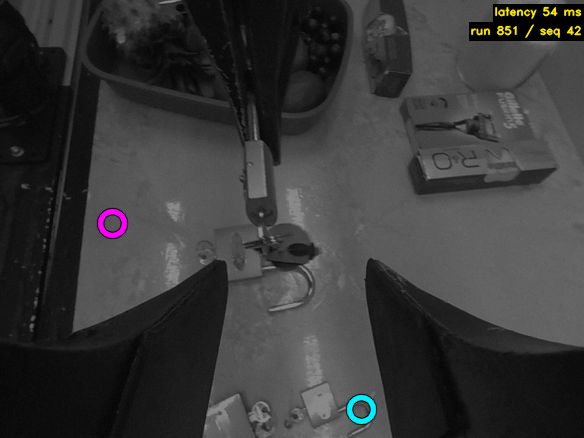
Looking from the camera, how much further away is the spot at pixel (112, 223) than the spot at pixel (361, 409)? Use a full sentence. With the spot at pixel (361, 409) set to zero depth, the spot at pixel (112, 223) sits at 6.1 centimetres.
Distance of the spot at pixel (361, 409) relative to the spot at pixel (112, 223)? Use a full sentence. distance from the spot at pixel (112, 223) to the spot at pixel (361, 409) is roughly 36.8 centimetres
